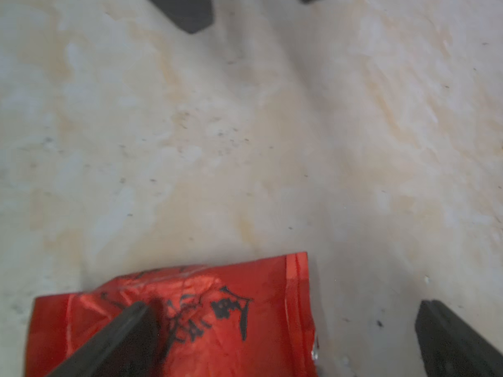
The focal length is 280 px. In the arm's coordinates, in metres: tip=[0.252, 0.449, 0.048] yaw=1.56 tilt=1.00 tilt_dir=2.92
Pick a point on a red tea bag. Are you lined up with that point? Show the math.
Red tea bag: pixel (224, 310)
Going straight down, the gripper lands at: (282, 307)
Gap right in the image ≈ -0.021 m
Gap up in the image ≈ -0.002 m
Image right, in the arm's axes = (cos(yaw), sin(yaw)) = (cos(1.56), sin(1.56)) = (0.011, 1.000)
Image up, in the arm's axes = (-sin(yaw), cos(yaw)) = (-1.000, 0.011)
Move = gap right × image right + gap up × image up = -0.021 × (0.011, 1.000) + (-0.002) × (-1.000, 0.011) = (0.002, -0.021) m
New position = tip + move = (0.252, 0.449) + (0.002, -0.021) = (0.254, 0.428) m
Distance to move = √(0.002² + (-0.021)²) = 0.021 m
Lined up (within 0.02 m)? 0.021 ≥ 0.02, so no
